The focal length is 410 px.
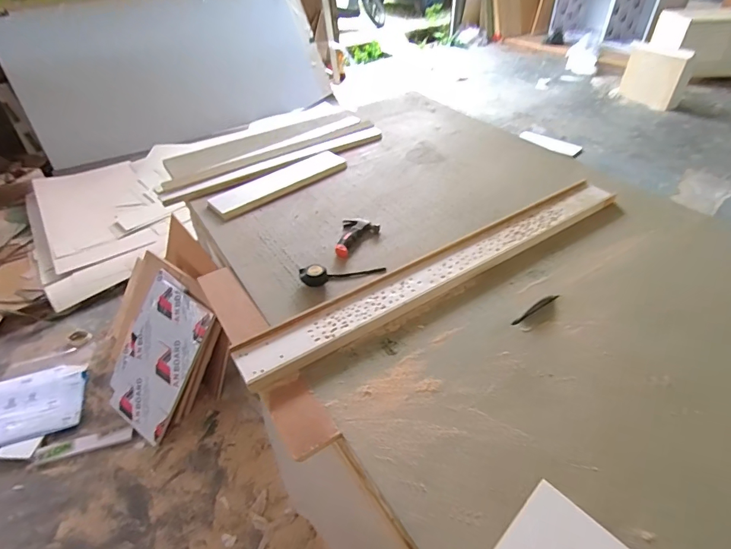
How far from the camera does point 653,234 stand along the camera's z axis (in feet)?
3.539

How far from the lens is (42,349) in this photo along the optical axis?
6.043 feet

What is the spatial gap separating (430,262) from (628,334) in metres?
0.447

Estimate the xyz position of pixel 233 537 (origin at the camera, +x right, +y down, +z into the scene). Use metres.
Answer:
(-0.416, 0.827, 1.303)

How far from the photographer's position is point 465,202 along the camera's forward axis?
1.274m

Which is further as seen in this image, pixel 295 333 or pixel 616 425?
pixel 295 333

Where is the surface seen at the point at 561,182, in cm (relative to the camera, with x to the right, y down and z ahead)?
(62.2, -29.3, 131.4)

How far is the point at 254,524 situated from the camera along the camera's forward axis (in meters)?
1.324

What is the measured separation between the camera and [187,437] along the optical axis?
155.5 centimetres

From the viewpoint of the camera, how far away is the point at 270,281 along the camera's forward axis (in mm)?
1022

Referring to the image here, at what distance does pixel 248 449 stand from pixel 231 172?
0.993m

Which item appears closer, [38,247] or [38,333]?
[38,333]

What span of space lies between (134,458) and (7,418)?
54.4 cm

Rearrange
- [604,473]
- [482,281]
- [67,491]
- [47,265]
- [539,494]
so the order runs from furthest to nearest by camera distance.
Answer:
1. [47,265]
2. [67,491]
3. [482,281]
4. [604,473]
5. [539,494]

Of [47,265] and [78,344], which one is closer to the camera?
[78,344]

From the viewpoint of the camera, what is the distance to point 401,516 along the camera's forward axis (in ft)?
2.045

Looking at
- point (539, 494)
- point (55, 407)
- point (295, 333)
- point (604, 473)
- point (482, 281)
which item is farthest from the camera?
point (55, 407)

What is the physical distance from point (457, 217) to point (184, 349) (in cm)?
108.7

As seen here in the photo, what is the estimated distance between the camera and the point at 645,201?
118.4 centimetres

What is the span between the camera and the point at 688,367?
2.587 feet

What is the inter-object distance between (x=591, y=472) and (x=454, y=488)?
22.5 centimetres

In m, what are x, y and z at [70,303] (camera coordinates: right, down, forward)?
(-1.429, 0.140, 2.005)

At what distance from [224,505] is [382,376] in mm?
947
